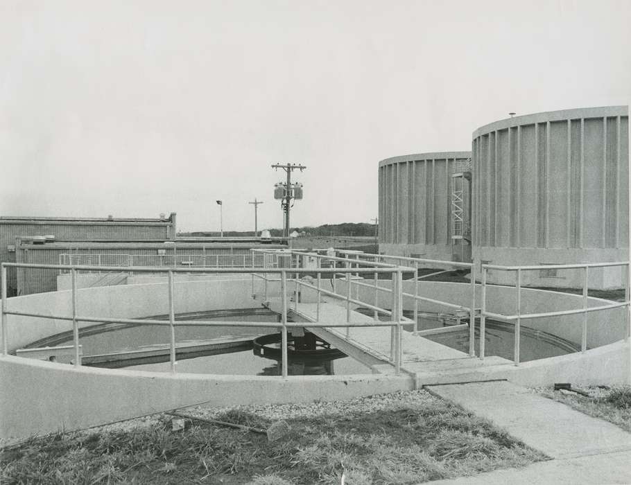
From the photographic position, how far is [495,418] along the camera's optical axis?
4.37 metres

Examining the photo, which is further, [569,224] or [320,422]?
[569,224]

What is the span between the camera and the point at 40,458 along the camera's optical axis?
12.5 feet

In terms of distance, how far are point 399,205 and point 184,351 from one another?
74.5ft

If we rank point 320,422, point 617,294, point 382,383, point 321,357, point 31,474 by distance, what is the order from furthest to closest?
point 617,294
point 321,357
point 382,383
point 320,422
point 31,474

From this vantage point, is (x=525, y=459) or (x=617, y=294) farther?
(x=617, y=294)

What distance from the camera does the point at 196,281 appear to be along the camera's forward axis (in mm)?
13695

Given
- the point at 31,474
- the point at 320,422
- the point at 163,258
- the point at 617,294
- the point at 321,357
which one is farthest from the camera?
the point at 163,258

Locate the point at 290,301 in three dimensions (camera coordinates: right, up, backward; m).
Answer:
(-0.48, -1.14, -10.78)

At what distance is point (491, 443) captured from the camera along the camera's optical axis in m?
3.80

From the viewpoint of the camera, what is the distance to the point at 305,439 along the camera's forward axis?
13.1ft

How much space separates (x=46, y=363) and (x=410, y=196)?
27.0 metres

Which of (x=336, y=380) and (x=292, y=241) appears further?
(x=292, y=241)

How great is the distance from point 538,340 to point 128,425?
884cm

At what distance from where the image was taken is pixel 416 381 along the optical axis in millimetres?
5301

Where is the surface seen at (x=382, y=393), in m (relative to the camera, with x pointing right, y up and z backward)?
(0.63, -1.42, -5.20)

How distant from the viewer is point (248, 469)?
138 inches

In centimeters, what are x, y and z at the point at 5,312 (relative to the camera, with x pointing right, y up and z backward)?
(-321, -72, -575)

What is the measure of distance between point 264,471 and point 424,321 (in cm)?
1001

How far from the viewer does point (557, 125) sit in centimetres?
1858

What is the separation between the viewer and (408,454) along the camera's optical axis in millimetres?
3631

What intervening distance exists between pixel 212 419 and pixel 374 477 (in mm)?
1657

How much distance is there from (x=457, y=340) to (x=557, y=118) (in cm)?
1083
